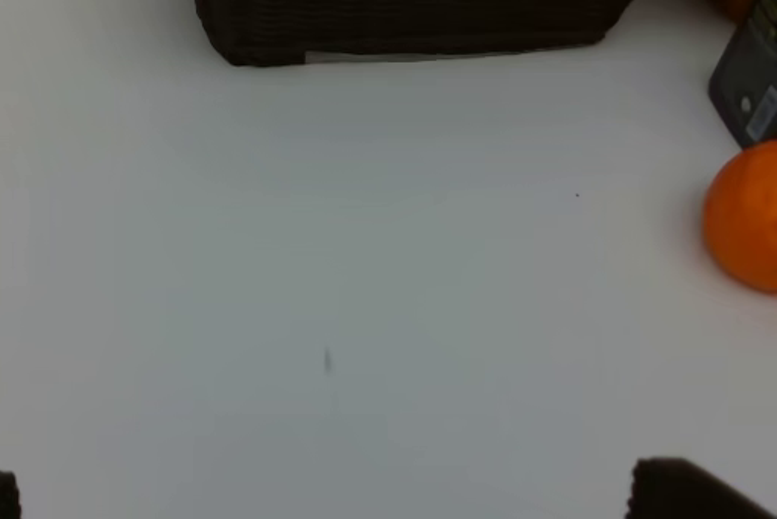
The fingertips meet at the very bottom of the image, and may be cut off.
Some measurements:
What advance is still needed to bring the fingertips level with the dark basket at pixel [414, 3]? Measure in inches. 17
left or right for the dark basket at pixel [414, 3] right
